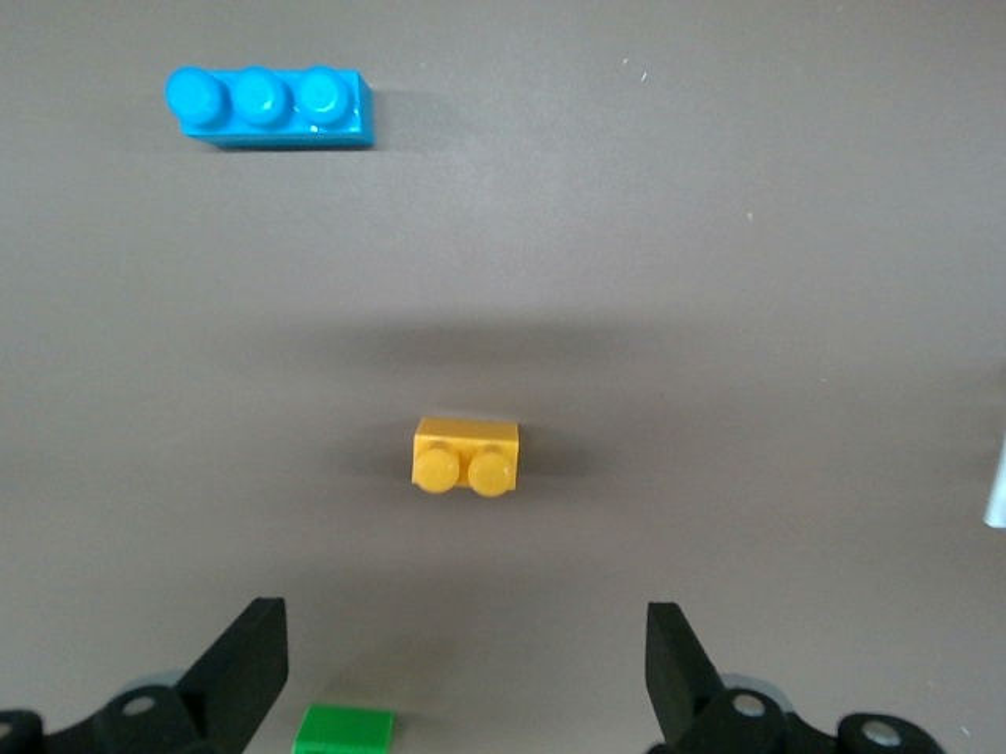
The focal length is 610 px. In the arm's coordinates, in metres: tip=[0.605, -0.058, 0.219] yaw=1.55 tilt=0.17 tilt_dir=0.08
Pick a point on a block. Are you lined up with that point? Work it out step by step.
Block: at (253, 109)
Going straight down, the gripper lands at: (484, 388)
Error right in the picture ≈ -0.111 m
Error up in the picture ≈ 0.162 m
Picture right, in the arm's axes = (cos(yaw), sin(yaw)) = (cos(1.55), sin(1.55)) = (0.021, 1.000)
Picture up, in the arm's axes = (-sin(yaw), cos(yaw)) = (-1.000, 0.021)
Move = error right × picture right + error up × picture up = -0.111 × (0.021, 1.000) + 0.162 × (-1.000, 0.021) = (-0.164, -0.108) m
Goal = tip + move = (0.605, -0.058) + (-0.164, -0.108) = (0.441, -0.166) m
Distance to move = √((-0.164)² + (-0.108)²) = 0.196 m
Lined up (within 0.02 m)? 0.196 ≥ 0.02, so no
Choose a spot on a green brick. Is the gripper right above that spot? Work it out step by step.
Green brick: at (330, 729)
Going straight down, the gripper lands at: (484, 388)
Error right in the picture ≈ -0.115 m
Error up in the picture ≈ -0.239 m
Picture right, in the arm's axes = (cos(yaw), sin(yaw)) = (cos(1.55), sin(1.55)) = (0.021, 1.000)
Picture up, in the arm's axes = (-sin(yaw), cos(yaw)) = (-1.000, 0.021)
Move = error right × picture right + error up × picture up = -0.115 × (0.021, 1.000) + (-0.239) × (-1.000, 0.021) = (0.237, -0.120) m
Goal = tip + move = (0.605, -0.058) + (0.237, -0.120) = (0.842, -0.178) m
Distance to move = √(0.237² + (-0.120)²) = 0.266 m
Lined up (within 0.02 m)? 0.266 ≥ 0.02, so no
